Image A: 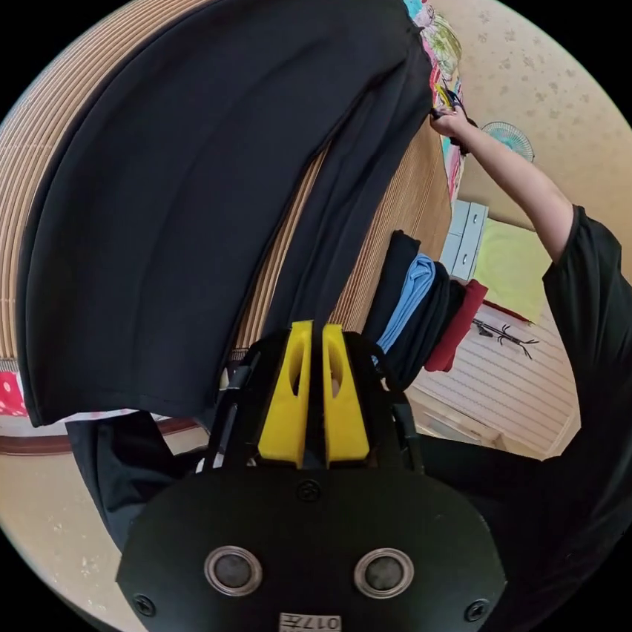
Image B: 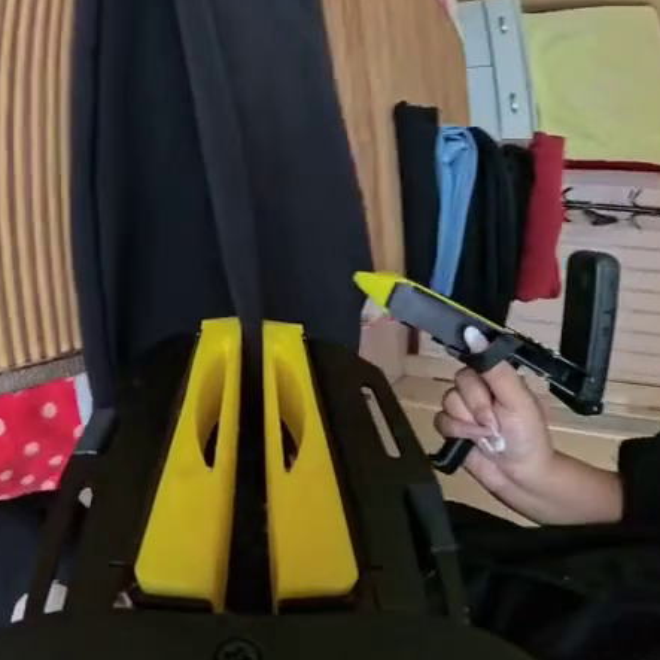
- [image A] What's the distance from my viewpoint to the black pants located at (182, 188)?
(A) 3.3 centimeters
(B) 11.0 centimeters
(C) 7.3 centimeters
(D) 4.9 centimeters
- (B)
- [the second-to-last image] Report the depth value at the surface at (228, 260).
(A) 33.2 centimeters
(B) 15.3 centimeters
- (B)
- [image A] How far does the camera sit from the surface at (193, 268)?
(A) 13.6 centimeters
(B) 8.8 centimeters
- (A)
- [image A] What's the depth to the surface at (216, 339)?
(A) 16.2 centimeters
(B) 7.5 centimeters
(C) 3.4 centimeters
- (A)
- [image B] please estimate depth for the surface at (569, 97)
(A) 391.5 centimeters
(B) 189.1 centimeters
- (B)
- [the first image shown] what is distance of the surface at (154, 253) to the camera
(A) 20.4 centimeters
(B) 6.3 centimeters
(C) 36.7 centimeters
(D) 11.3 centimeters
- (D)
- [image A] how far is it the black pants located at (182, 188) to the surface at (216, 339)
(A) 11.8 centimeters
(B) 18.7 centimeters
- (A)
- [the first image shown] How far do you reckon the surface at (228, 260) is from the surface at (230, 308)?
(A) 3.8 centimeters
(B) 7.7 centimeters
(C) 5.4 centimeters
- (A)
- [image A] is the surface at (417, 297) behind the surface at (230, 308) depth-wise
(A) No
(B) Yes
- (B)
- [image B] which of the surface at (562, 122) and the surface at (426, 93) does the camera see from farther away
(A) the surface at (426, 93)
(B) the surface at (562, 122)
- (B)
